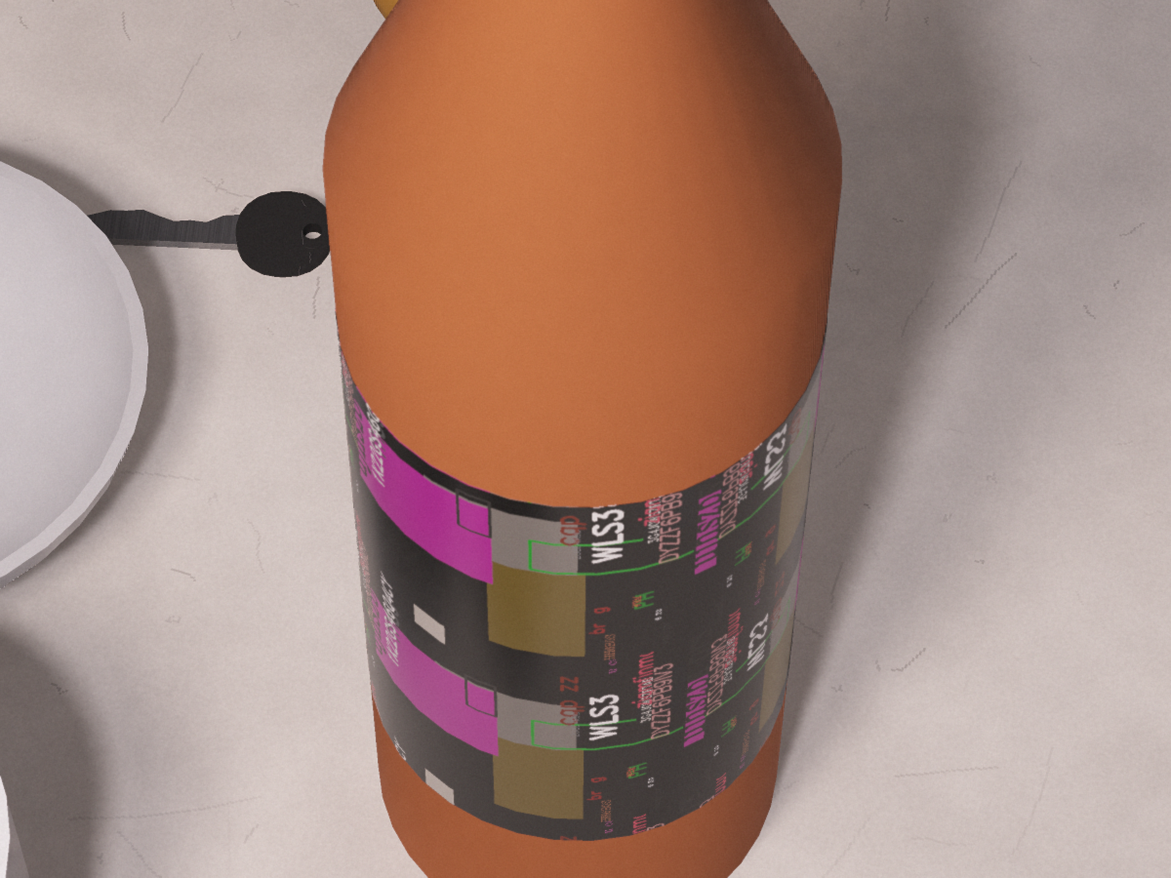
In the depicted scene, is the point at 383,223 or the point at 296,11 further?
the point at 296,11

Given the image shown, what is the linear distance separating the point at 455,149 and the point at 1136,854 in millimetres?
245

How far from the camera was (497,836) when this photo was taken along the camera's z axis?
620 millimetres

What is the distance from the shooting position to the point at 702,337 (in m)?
0.494

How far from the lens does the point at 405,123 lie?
0.487 metres

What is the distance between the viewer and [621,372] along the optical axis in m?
0.494

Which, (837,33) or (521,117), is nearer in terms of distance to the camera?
(521,117)

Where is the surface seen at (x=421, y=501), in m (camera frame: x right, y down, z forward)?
(-0.025, 0.010, 0.539)

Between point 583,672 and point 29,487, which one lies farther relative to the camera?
point 29,487

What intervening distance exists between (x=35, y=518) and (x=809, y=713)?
155 millimetres

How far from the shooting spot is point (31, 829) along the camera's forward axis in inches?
25.99

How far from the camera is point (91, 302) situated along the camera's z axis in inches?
27.57

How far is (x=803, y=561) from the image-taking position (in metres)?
0.693

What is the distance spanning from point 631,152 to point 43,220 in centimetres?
25.7

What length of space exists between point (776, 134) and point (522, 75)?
4.2 centimetres

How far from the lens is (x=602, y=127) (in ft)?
1.547

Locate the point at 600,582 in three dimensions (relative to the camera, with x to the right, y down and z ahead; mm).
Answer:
(2, 22, 541)

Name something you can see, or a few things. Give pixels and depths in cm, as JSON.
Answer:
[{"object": "key", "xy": [248, 232], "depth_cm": 73.3}]
